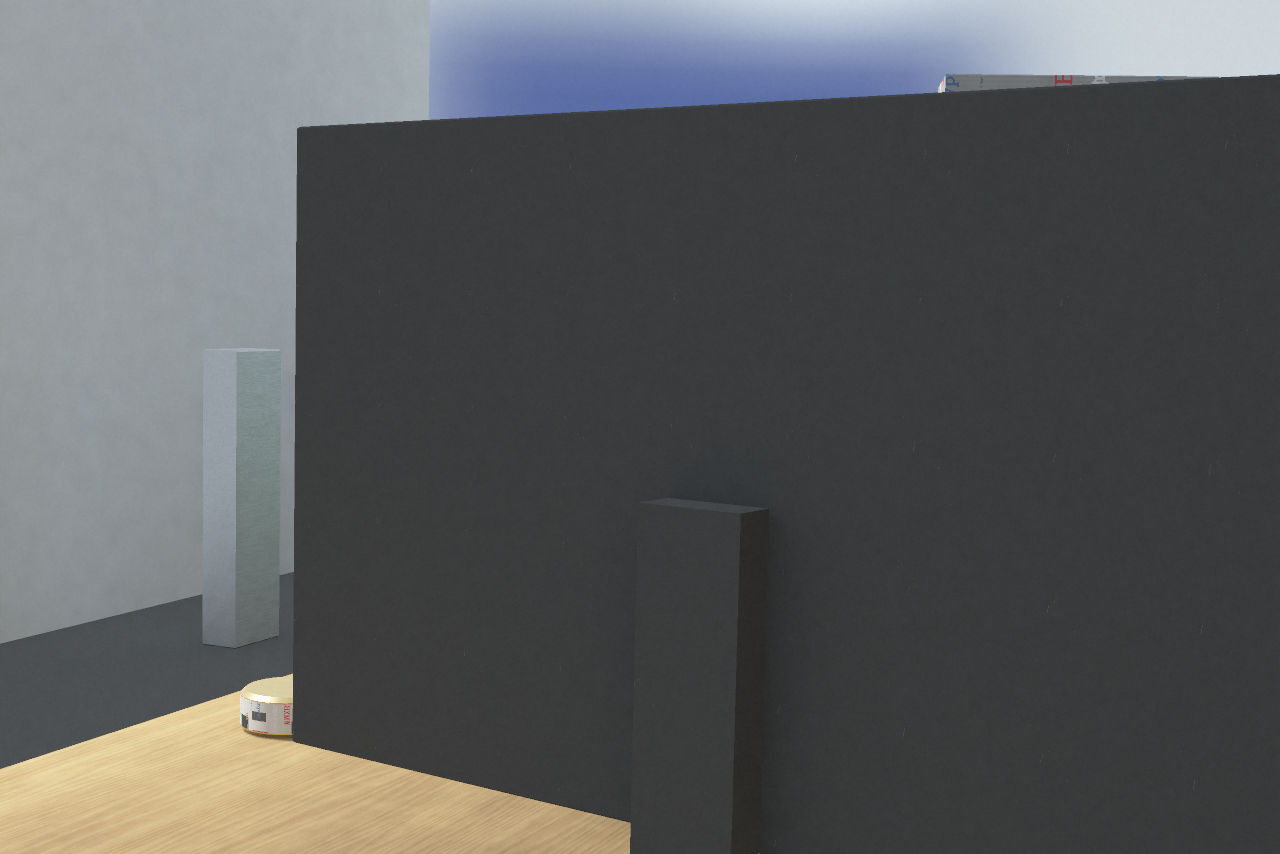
depth check: the spot at pixel [410, 765] vs the spot at pixel [187, 286], which is farther
Options: the spot at pixel [410, 765] | the spot at pixel [187, 286]

the spot at pixel [187, 286]

Depth to the spot at pixel [537, 815], please.
Options: 56.6 cm | 119.7 cm

119.7 cm

Which of these two is further from the camera: the spot at pixel [795, 828], the spot at pixel [106, 52]?
Options: the spot at pixel [106, 52] | the spot at pixel [795, 828]

the spot at pixel [106, 52]

